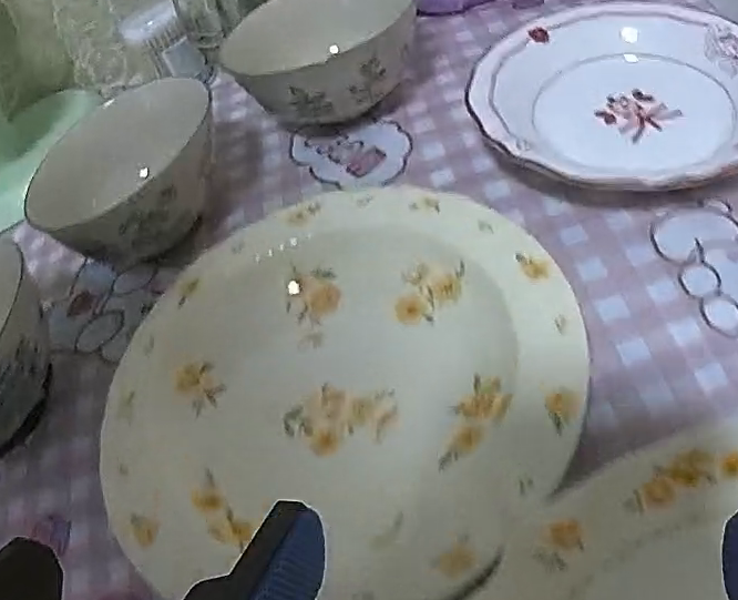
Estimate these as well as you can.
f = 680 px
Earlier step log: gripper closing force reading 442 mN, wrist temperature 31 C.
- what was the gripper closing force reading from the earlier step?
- The gripper closing force reading was 442 mN.
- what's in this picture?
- Floral-patterned plates and bowls set out on a checked tablecloth, with parts of a gripper showing at the bottom edge.
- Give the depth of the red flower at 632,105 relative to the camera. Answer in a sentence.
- In camera coordinates, the red flower at 632,105 has a depth of 34.9 cm.
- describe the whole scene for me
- A cream plate with yellow-orange flowers sits in the middle of a pink-purple and white checked cloth, with a similar piece partly in view at lower right. Pale bowls with plant designs are on the left and at the top, and a white plate with a reddish floral motif is at upper right. Dark and blue gripper parts poke in along the bottom.
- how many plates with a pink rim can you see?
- Just one.
